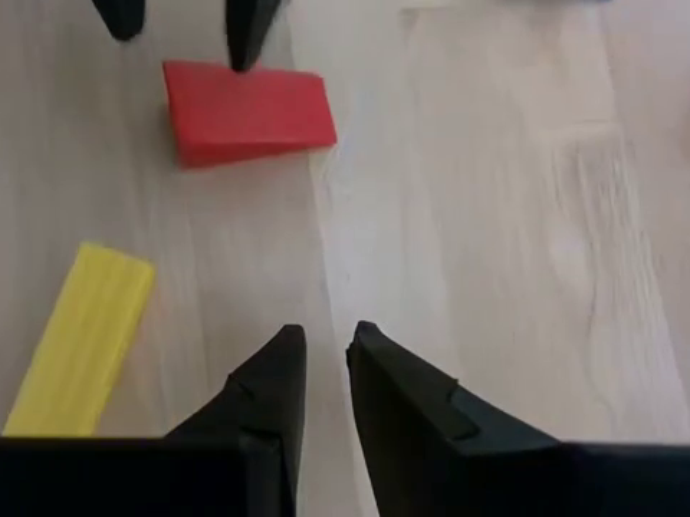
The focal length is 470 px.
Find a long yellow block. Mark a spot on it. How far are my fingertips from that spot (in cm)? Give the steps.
Where the fingertips would meet: at (334, 339), depth ≈ 10.9 cm
Long yellow block: at (84, 359), depth ≈ 14.6 cm
Ahead = object depth - fingertip depth = 14.6 - 10.9 = 3.7 cm
Right of the fingertips ≈ -7.5 cm
Down from the fingertips ≈ 1.3 cm
Total distance = √(ahead² + right² + down²) = √(3.7² + (-7.5)² + 1.3²) = 8.5 cm
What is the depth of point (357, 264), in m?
0.18
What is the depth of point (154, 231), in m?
0.17
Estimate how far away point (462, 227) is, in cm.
18.5
